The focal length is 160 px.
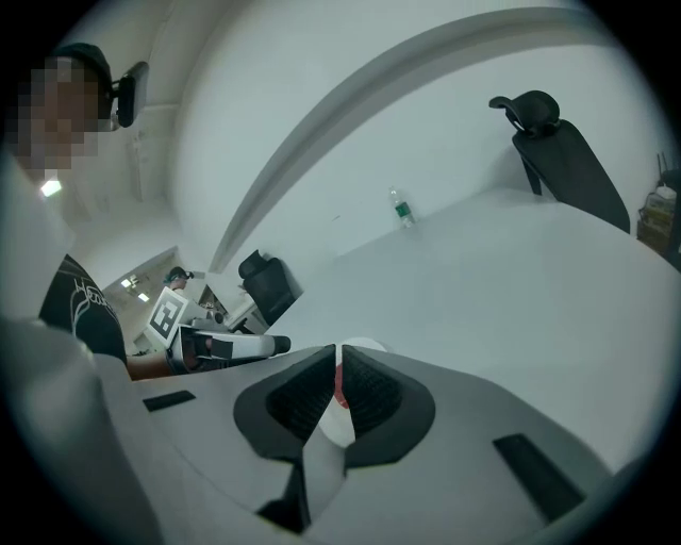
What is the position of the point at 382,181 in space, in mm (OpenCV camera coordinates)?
(208, -441, 735)

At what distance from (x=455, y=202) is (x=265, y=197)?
122.2 centimetres

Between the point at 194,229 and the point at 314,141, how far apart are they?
194.8 cm

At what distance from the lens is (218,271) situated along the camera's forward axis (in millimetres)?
2087

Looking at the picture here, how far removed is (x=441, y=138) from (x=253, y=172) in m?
1.04

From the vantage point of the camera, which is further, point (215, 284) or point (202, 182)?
point (215, 284)

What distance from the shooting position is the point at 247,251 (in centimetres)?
152.9

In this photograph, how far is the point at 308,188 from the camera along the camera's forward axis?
3.036ft

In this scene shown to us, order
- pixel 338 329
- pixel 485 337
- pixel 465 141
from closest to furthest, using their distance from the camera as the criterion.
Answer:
1. pixel 485 337
2. pixel 338 329
3. pixel 465 141

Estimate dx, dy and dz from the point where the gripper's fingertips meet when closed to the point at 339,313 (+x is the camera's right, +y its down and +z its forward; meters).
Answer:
(0.005, 0.059, 0.297)

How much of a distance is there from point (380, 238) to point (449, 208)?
1.216ft

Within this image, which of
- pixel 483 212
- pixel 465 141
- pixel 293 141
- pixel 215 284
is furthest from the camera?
pixel 215 284

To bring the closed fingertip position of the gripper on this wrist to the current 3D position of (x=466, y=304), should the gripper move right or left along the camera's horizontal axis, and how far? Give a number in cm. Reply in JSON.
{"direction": "right", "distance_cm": 19.2}

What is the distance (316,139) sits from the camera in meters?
0.75

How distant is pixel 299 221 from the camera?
1.08 meters

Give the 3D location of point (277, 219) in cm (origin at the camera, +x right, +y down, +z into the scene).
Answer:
(-48.5, -38.0, 115.2)

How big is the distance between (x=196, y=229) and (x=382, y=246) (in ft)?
7.28

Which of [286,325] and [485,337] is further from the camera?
[286,325]

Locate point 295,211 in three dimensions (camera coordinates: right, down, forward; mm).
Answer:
(-313, -401, 1049)

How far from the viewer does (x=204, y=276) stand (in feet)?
7.23

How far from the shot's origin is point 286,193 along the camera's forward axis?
3.285 feet

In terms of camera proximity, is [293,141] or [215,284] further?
[215,284]

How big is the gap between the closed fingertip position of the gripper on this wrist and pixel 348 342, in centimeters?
18.3

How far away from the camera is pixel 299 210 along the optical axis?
3.373 feet

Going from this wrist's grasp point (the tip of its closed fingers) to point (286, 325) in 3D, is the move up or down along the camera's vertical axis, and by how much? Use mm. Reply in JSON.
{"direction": "down", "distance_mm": 145}

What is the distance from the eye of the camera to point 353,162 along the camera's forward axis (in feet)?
2.44

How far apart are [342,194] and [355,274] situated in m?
0.52
